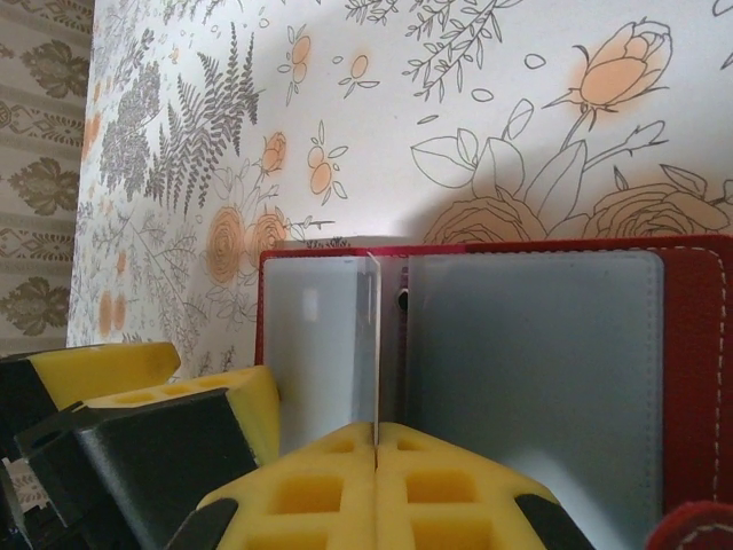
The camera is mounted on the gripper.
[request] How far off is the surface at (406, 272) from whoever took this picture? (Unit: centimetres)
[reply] ~12.0 cm
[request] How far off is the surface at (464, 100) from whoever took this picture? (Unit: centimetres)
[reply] ~12.6 cm
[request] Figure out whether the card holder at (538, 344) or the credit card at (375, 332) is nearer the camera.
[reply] the card holder
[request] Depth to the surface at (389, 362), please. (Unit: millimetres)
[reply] ~117 mm
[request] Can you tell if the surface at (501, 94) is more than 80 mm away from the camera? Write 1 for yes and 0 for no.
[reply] 1
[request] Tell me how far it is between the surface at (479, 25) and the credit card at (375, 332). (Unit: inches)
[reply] ~3.6 in
